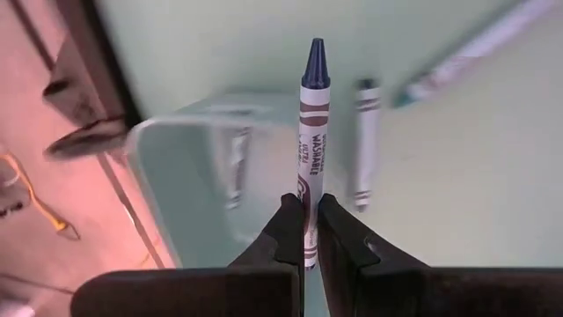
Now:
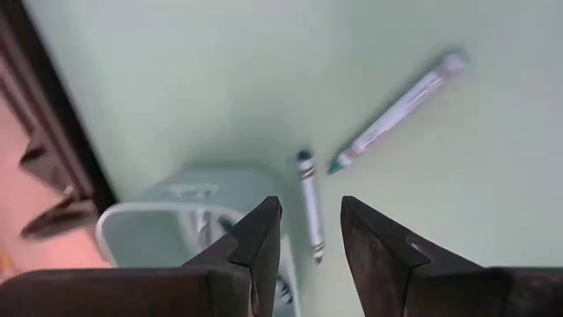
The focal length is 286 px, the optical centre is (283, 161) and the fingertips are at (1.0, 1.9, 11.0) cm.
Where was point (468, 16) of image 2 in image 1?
out of view
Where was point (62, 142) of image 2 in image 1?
[95, 59]
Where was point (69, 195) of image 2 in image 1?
[96, 118]
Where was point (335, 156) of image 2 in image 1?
[406, 86]
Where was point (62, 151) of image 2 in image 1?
[93, 70]
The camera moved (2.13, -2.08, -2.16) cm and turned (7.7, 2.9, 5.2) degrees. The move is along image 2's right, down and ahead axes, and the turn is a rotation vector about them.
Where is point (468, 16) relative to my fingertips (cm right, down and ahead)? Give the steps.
In image 1: out of view, so can't triangulate
Depth by eye ≈ 12.7 cm
Right of the camera = (x - centre x) * depth / focal length = (468 - 283) * 12.7 / 286 = 8.2 cm
Down from the camera = (y - centre y) * depth / focal length = (16 - 161) * 12.7 / 286 = -6.4 cm
From the fingertips = (right, down, depth) - fingertips = (8.2, -6.4, 12.7) - (1.0, 1.9, 11.0) = (7.2, -8.3, 1.7) cm
Is that point where the fingertips would close? no
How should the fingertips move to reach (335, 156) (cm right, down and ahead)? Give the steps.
In image 1: (406, 86)
Lens distortion: small
Without the rotation = (406, 86) rotated by (-7.7, -2.9, -5.2) degrees = (381, 117)
Disparity in x = 381 - 335 = 46 px
Pixels from centre = 381 - 283 = 98 px
Depth = (focal length * move right - pixels from centre * move ahead) / disparity = (286 * 2.13 - 98 * (-2.16)) / 46 = (609.18 - (-211.68)) / 46 = 820.86 / 46 = 17.8 cm
Right of the camera = (x - centre x) * depth / focal length = (335 - 283) * 17.8 / 286 = 3.2 cm
Down from the camera = (y - centre y) * depth / focal length = (156 - 161) * 17.8 / 286 = -0.3 cm
From the fingertips = (right, down, depth) - fingertips = (3.2, -0.3, 17.8) - (1.0, 1.9, 11.0) = (2.2, -2.2, 6.8) cm
Is that point where the fingertips would close? no
